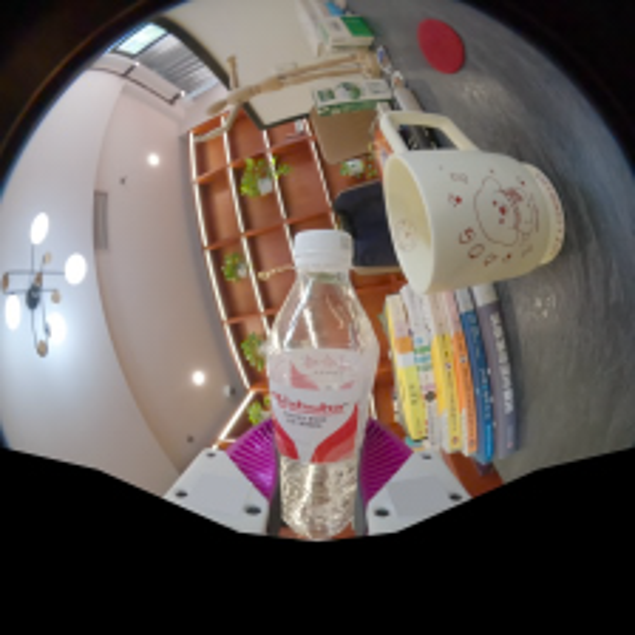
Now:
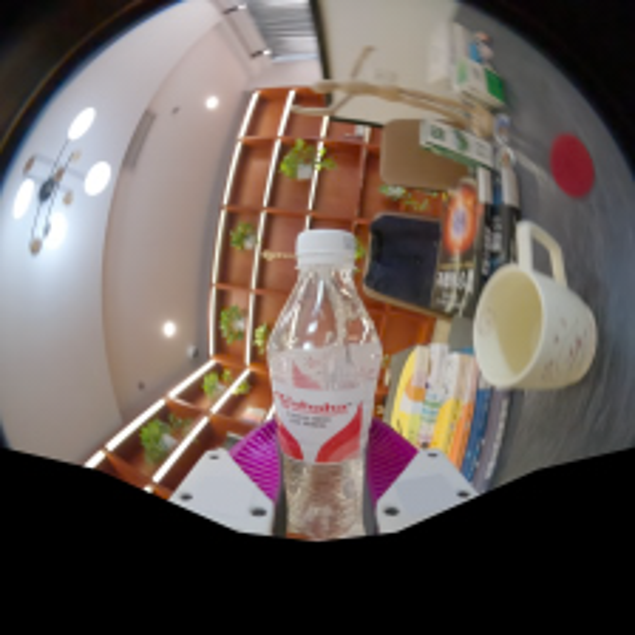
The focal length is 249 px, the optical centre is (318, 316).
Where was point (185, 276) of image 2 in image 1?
[195, 324]
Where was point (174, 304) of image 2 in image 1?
[194, 353]
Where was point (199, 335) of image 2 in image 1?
[230, 373]
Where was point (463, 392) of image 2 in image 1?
[445, 324]
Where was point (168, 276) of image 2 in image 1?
[179, 329]
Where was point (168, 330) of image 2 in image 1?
[198, 378]
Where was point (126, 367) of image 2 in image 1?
[169, 426]
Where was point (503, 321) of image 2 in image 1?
[424, 226]
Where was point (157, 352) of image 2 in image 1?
[195, 403]
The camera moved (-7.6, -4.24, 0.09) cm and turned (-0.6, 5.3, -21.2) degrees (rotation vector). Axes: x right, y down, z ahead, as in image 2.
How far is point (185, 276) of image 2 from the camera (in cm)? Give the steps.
In image 1: (195, 324)
Lens distortion: too large to triangulate
Depth: about 208.4 cm
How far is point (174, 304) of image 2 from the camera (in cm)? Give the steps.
In image 1: (194, 353)
Lens distortion: too large to triangulate
Depth: about 199.9 cm
